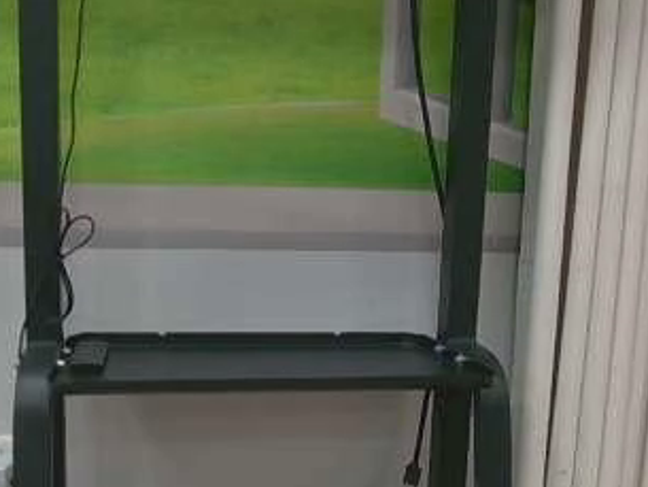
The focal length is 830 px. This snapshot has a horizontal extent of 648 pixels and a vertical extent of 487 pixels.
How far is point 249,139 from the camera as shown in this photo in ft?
3.698

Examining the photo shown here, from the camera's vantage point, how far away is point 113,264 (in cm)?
111.2

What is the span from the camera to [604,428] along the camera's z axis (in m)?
1.092

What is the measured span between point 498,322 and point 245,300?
36.6 cm

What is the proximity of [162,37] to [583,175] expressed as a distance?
0.561m

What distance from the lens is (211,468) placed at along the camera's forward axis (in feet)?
3.793

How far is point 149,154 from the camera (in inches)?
43.56

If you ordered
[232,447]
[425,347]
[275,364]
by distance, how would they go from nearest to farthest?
[275,364] < [425,347] < [232,447]

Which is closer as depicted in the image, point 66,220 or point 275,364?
point 275,364

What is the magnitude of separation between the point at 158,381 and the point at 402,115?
20.90 inches

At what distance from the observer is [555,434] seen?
1.088 meters

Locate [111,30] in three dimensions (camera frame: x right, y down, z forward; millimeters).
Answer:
(-273, -269, 1084)

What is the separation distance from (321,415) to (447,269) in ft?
0.922

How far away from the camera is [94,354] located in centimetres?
93.0

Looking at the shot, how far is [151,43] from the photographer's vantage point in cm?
109.4

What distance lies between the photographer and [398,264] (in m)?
1.180

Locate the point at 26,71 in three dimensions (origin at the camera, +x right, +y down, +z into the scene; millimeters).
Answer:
(-334, -191, 941)

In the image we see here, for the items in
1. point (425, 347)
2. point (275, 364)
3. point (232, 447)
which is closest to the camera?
point (275, 364)

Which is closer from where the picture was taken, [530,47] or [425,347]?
[425,347]

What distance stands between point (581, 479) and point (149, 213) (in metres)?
0.674

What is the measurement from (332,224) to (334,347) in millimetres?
207

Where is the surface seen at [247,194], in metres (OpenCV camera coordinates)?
(-0.105, -0.064, 1.134)

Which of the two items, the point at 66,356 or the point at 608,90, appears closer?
the point at 66,356
